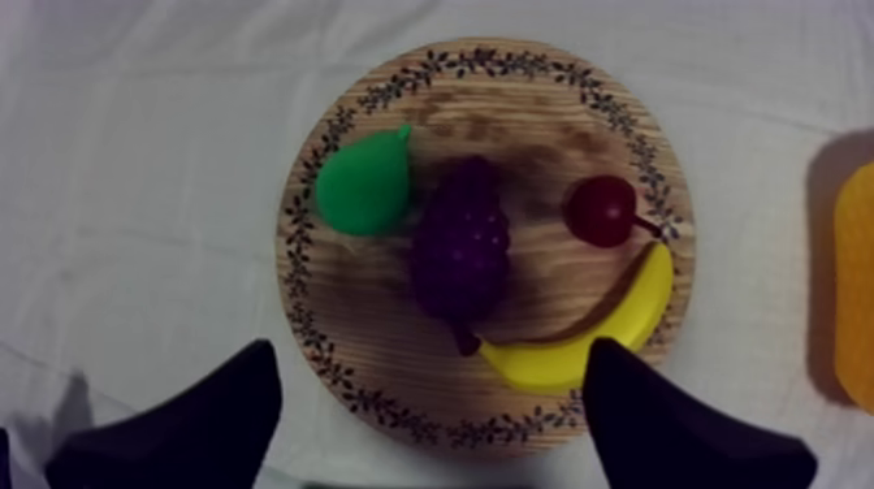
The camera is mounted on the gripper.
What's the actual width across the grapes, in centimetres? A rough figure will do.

about 6 cm

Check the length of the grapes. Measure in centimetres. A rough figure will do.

about 12 cm

